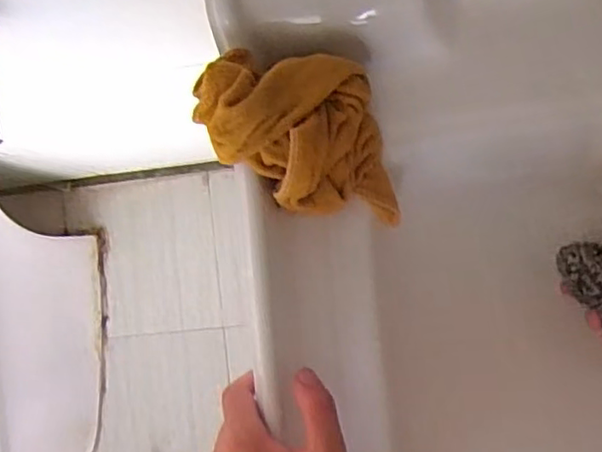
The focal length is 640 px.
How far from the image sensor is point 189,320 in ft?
4.09

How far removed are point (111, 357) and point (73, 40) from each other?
1.943ft

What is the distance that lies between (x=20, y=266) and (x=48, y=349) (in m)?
0.19

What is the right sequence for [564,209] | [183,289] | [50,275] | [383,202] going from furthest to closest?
1. [183,289]
2. [50,275]
3. [564,209]
4. [383,202]

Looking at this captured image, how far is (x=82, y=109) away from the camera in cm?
114.7

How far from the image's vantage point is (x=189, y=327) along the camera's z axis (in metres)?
1.25

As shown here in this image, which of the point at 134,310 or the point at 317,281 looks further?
the point at 134,310

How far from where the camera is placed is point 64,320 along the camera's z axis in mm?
1168

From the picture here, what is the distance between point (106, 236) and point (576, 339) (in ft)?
3.06

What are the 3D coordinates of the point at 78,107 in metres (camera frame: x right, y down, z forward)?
(-0.389, -0.208, 1.140)

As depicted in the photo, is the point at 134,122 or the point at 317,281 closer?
the point at 317,281

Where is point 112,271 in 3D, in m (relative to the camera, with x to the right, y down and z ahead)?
(-0.364, 0.088, 1.257)

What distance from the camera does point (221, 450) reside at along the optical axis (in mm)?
406

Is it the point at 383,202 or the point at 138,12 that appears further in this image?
the point at 138,12

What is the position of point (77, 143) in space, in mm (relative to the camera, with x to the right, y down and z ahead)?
(-389, -143, 1132)

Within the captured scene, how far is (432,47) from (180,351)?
0.94 metres

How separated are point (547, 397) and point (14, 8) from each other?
3.223ft

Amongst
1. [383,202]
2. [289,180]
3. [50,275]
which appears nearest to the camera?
[289,180]

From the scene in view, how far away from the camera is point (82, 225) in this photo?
1.25 metres

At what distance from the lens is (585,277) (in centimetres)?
47.7

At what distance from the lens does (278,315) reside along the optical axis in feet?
1.42

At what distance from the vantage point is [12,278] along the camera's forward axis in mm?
1030

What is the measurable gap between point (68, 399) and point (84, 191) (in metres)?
0.40
